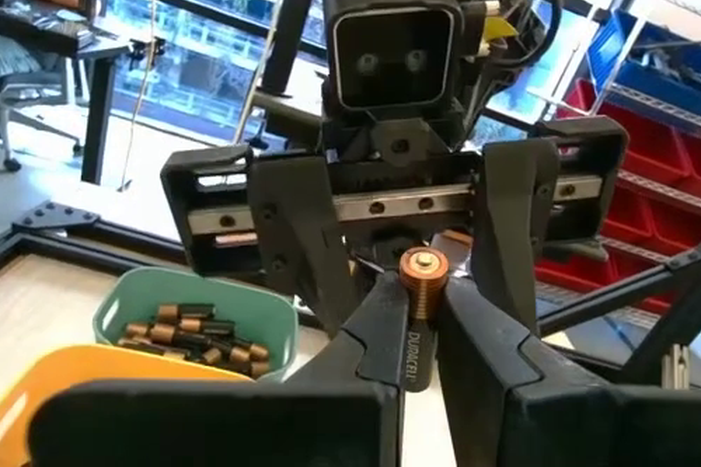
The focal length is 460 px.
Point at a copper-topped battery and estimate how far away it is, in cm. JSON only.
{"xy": [422, 262], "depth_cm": 9.8}
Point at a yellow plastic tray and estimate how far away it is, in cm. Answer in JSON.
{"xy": [70, 366], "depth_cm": 30.7}
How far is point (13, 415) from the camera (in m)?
0.270
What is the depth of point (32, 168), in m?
2.130
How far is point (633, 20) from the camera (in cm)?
199.1
